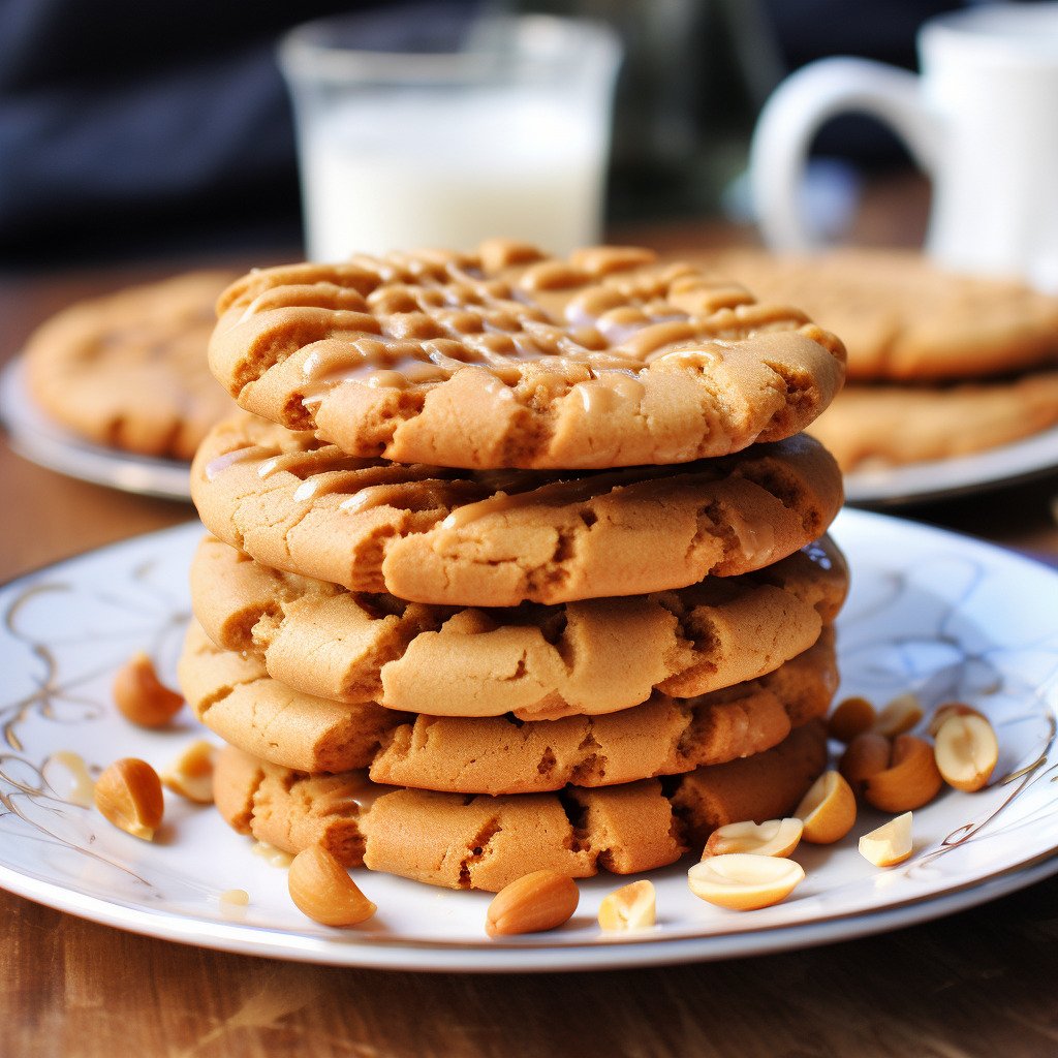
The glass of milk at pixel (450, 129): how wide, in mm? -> 75
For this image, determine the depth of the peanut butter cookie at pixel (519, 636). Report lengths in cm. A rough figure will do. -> 26
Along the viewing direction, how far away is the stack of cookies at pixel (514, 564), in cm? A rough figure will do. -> 25
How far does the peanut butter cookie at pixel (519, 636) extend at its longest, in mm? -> 73
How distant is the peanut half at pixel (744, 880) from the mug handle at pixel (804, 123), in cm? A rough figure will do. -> 32
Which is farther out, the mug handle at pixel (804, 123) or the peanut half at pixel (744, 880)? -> mug handle
